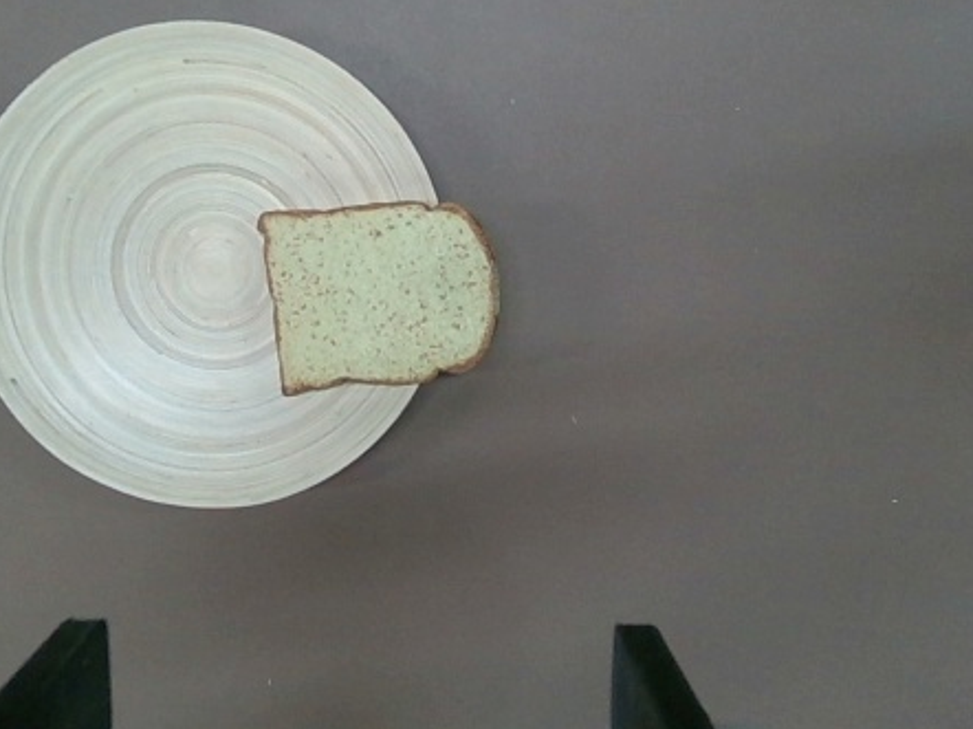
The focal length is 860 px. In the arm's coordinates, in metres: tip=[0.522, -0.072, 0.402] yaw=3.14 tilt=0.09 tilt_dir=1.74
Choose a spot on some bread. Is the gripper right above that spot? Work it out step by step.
Bread: pixel (384, 291)
Going straight down, the gripper lands at: (392, 317)
Offset right in the picture: about -0.005 m
Offset up in the picture: about 0.015 m
Picture right, in the arm's axes = (cos(yaw), sin(yaw)) = (cos(3.14), sin(3.14)) = (-1.000, 0.002)
Picture up, in the arm's axes = (-sin(yaw), cos(yaw)) = (-0.002, -1.000)
Move = offset right * picture right + offset up * picture up = -0.005 * (-1.000, 0.002) + 0.015 * (-0.002, -1.000) = (0.005, -0.015) m
Goal = tip + move = (0.522, -0.072) + (0.005, -0.015) = (0.527, -0.087) m
Length of the move = sqrt(0.005^2 + (-0.015)^2) = 0.016 m
Lined up (within 0.02 m)? 0.016 < 0.02, so yes
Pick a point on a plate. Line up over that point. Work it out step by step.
Plate: pixel (115, 298)
Going straight down, the gripper lands at: (392, 317)
Offset right in the picture: about -0.179 m
Offset up in the picture: about 0.010 m
Picture right, in the arm's axes = (cos(yaw), sin(yaw)) = (cos(3.14), sin(3.14)) = (-1.000, 0.002)
Picture up, in the arm's axes = (-sin(yaw), cos(yaw)) = (-0.002, -1.000)
Move = offset right * picture right + offset up * picture up = -0.179 * (-1.000, 0.002) + 0.010 * (-0.002, -1.000) = (0.179, -0.010) m
Goal = tip + move = (0.522, -0.072) + (0.179, -0.010) = (0.701, -0.082) m
Length of the move = sqrt(0.179^2 + (-0.010)^2) = 0.179 m
Lined up before moving (within 0.02 m)? 0.179 >= 0.02, so no
